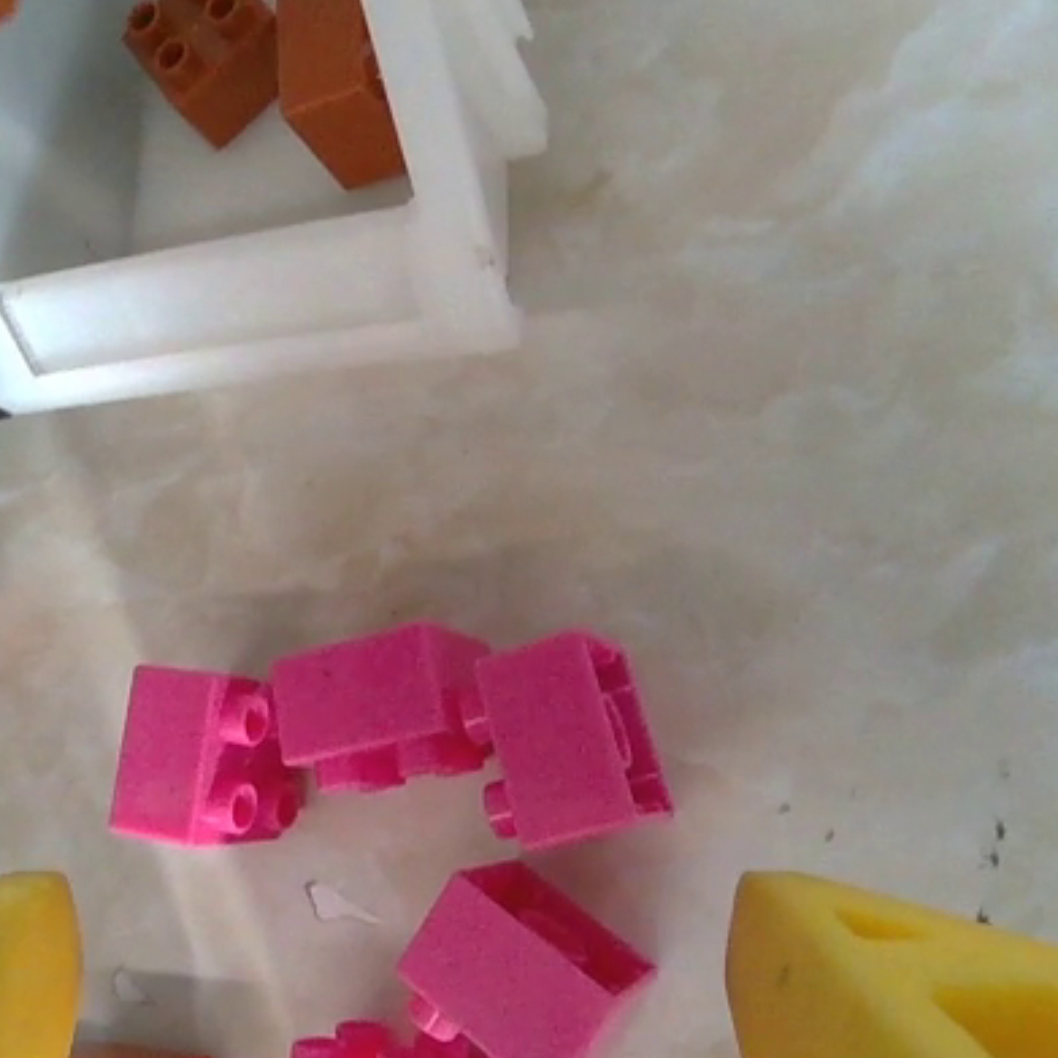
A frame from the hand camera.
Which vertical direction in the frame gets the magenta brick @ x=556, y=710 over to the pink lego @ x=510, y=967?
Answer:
down
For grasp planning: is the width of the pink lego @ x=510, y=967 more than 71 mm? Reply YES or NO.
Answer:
NO
